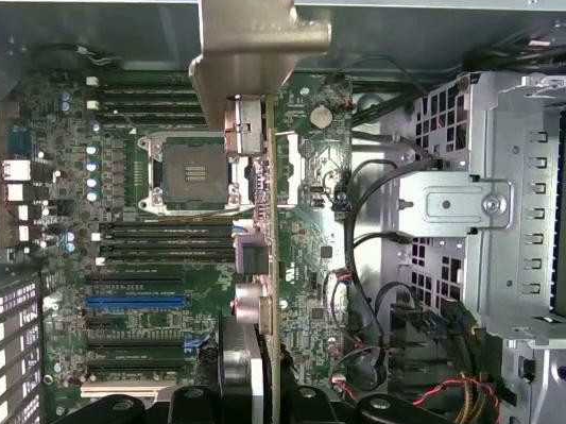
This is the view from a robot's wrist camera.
(1) Left or right: which direction should I push the motherboard near (144, 213) to close its gap with the photo's centre line?
Solution: right
(2) If you kept only the pixel columns with index below width / 2, would the part of the motherboard near (144, 213) still be visible?
Solution: yes
